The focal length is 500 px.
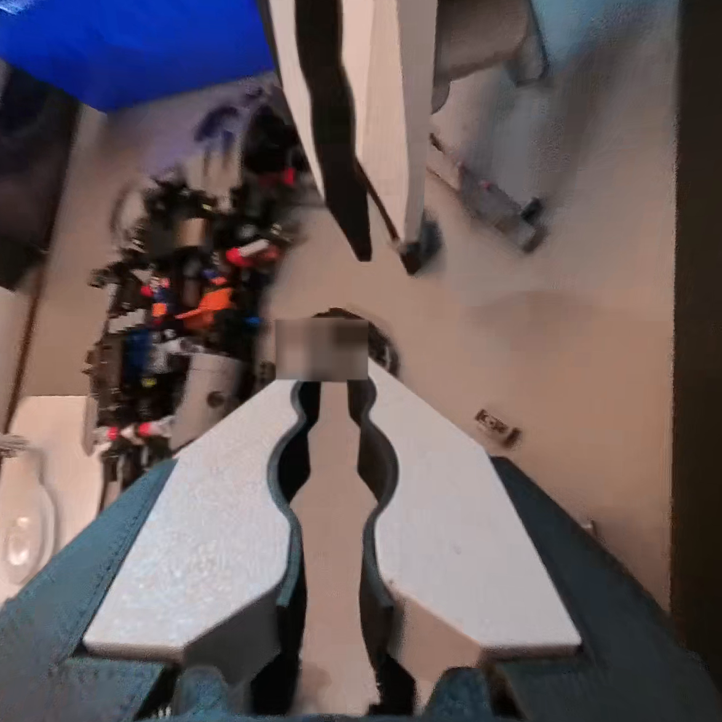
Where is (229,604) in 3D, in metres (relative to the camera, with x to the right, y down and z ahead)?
(-0.018, 0.034, 0.063)

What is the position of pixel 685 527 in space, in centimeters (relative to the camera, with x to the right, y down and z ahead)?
(9.0, 4.8, 13.8)

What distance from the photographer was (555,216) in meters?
0.202

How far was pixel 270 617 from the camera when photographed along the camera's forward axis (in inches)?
2.54

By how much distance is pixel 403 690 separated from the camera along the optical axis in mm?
178

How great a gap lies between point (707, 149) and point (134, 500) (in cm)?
18.4

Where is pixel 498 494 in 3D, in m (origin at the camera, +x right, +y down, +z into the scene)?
(0.024, 0.024, 0.085)

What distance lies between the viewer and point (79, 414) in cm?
36.0

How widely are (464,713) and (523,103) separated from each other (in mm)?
232

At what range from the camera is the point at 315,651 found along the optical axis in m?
0.204

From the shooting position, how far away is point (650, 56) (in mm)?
200

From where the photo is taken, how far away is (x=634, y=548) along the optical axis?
15.4 centimetres

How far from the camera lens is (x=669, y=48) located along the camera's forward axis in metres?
0.197

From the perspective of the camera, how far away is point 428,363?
21.4 cm
